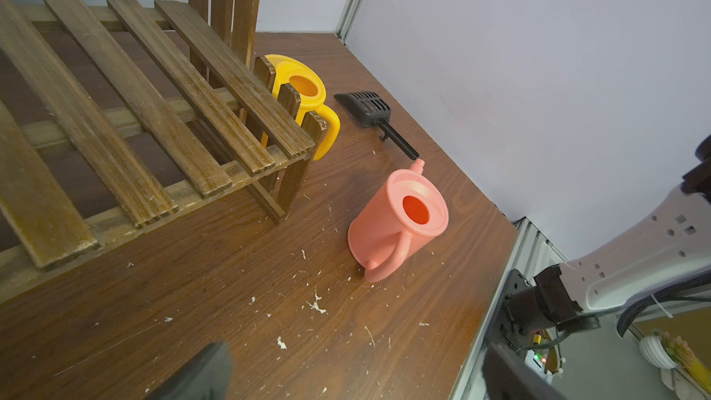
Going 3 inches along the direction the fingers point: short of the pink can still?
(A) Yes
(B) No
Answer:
A
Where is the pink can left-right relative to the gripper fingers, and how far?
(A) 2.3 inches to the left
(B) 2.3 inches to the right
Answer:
B
